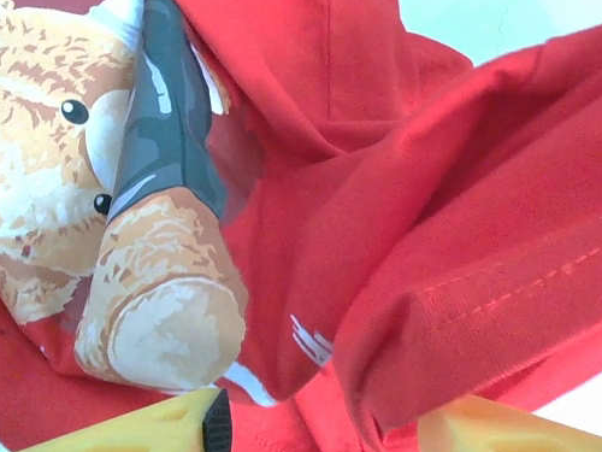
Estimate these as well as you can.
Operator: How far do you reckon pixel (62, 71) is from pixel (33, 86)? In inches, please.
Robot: approx. 0.5 inches
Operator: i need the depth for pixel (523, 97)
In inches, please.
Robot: approx. 4.4 inches
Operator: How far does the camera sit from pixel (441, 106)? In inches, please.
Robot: approx. 4.5 inches
